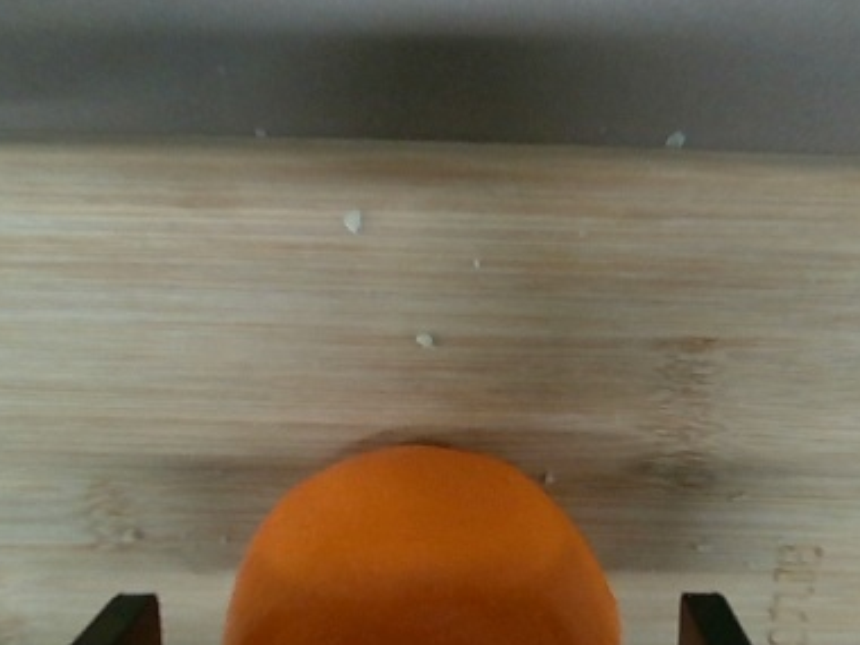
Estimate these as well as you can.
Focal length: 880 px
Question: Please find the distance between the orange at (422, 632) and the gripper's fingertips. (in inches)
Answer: 0.9 inches.

